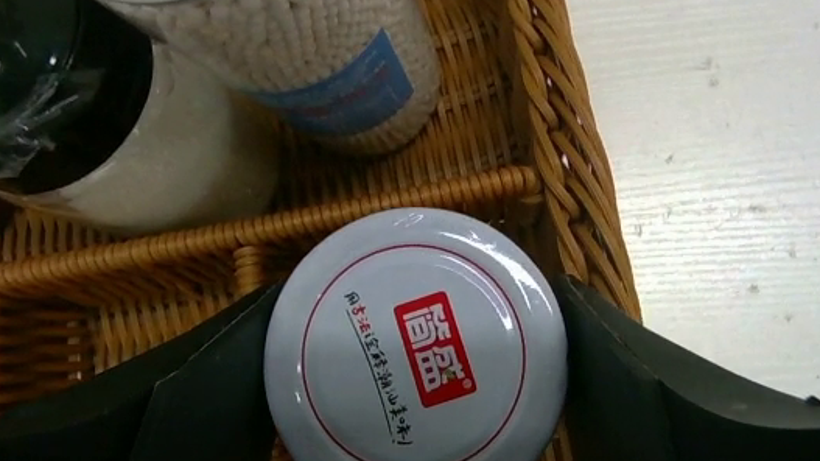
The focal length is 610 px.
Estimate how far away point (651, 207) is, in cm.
22.6
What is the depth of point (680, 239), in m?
0.222
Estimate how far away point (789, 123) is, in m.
0.228
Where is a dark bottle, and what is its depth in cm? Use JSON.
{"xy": [47, 73], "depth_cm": 12.6}
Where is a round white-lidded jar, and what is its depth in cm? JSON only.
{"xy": [414, 355], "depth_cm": 11.3}
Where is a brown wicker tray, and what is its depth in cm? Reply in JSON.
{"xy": [55, 301], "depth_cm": 20.1}
